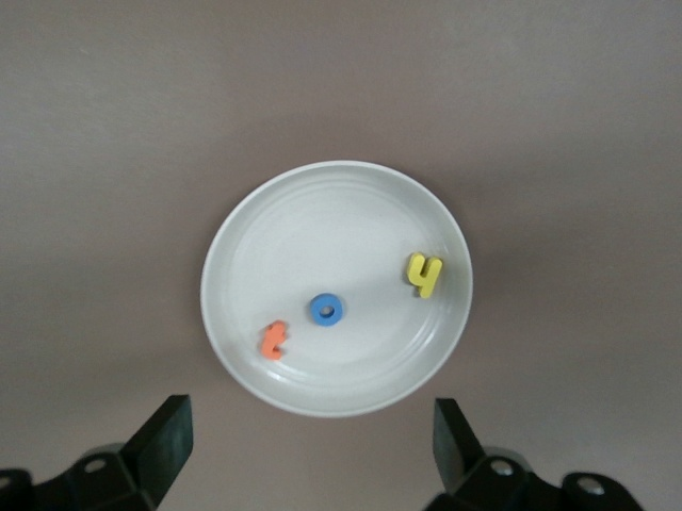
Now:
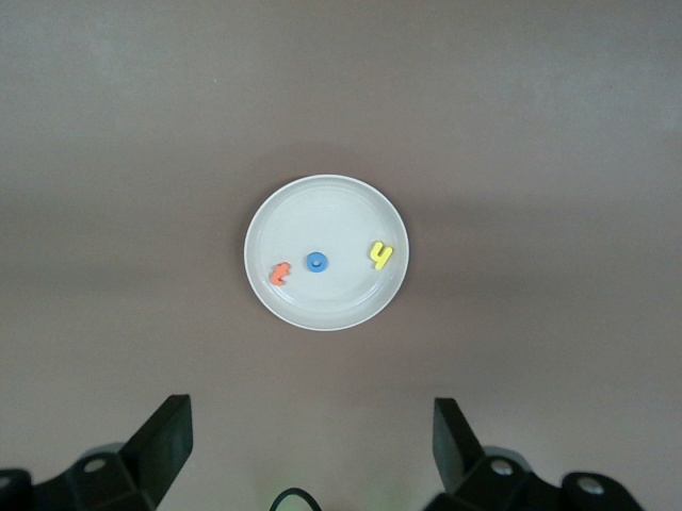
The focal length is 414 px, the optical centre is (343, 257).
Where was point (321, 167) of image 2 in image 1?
[298, 156]
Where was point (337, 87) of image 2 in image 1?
[293, 16]
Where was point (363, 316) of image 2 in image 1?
[420, 375]
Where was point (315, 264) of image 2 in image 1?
[326, 313]
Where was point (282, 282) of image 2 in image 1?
[281, 352]
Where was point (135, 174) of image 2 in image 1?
[0, 236]
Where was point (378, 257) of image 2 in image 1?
[422, 278]
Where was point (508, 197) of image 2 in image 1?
[605, 136]
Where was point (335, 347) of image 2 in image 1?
[384, 427]
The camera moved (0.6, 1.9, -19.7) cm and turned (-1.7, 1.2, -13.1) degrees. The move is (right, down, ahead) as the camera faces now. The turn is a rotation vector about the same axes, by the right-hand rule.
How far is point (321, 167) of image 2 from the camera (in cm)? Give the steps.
In image 1: (298, 156)
Lens distortion: small
With the camera's turn undone = (298, 156) rotated by (1.7, -1.2, 13.1) degrees = (315, 134)
Parallax in y = 134 - 167 = -33 px
Pixels from centre = 134 - 257 = -123 px
Depth = (focal length * move down - pixels from centre * move ahead) / parallax = (414 * 1.9 - (-123) * (-19.7)) / (-33) = (786.6 - 2423.1) / (-33) = -1636.5 / (-33) = 49.6 cm
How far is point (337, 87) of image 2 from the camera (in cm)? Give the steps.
In image 1: (293, 16)
Lens distortion: small
With the camera's turn undone = (293, 16) rotated by (1.7, -1.2, 13.1) degrees = (342, -7)
Parallax in y = -7 - 87 = -94 px
Pixels from centre = -7 - 257 = -264 px
Depth = (focal length * move down - pixels from centre * move ahead) / parallax = (414 * 1.9 - (-264) * (-19.7)) / (-94) = (786.6 - 5200.8) / (-94) = -4414.2 / (-94) = 47.0 cm
